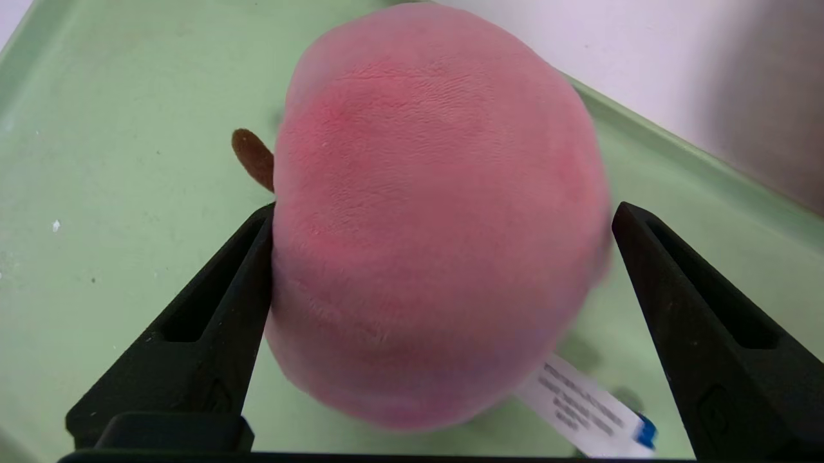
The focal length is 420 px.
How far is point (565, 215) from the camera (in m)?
0.10
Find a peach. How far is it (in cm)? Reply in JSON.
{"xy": [437, 219], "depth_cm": 9.2}
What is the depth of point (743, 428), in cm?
6.7
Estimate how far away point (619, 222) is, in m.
0.12
